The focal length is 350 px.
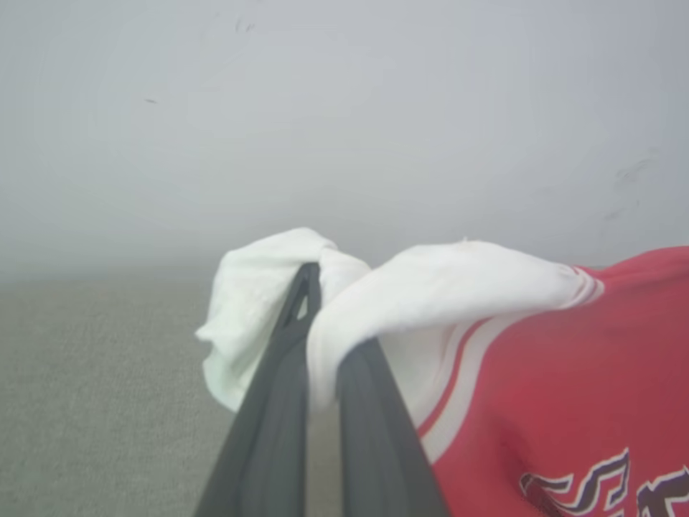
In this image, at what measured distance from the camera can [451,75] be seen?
45.2 cm

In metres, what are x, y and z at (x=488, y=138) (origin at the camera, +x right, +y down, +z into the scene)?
(0.212, -0.179, 0.516)

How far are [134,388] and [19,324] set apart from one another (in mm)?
142

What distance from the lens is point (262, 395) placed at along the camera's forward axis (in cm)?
6.6

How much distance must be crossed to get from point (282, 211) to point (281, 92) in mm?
166

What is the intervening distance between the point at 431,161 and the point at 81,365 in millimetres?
482

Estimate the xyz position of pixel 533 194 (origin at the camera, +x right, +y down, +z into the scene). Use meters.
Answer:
(0.318, -0.108, 0.593)

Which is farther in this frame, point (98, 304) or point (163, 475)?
point (98, 304)

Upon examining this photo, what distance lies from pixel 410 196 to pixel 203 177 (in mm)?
305

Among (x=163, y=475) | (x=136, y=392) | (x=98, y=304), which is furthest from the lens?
(x=98, y=304)

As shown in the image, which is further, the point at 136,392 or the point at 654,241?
the point at 654,241

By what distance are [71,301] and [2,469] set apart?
0.556ft

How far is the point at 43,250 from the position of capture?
19.35 inches

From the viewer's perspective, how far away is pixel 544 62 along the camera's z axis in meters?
0.465

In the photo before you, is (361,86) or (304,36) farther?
(361,86)

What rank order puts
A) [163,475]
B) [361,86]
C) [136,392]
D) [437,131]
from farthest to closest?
[437,131]
[361,86]
[136,392]
[163,475]

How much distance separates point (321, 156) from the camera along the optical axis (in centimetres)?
48.5

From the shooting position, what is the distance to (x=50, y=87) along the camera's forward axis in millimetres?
376

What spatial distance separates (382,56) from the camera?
0.424m

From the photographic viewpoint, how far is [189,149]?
1.464ft

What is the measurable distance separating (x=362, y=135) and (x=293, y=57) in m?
0.131

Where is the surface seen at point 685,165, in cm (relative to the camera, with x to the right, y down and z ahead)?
(61.7, -16.8, 61.7)

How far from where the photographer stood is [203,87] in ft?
1.335
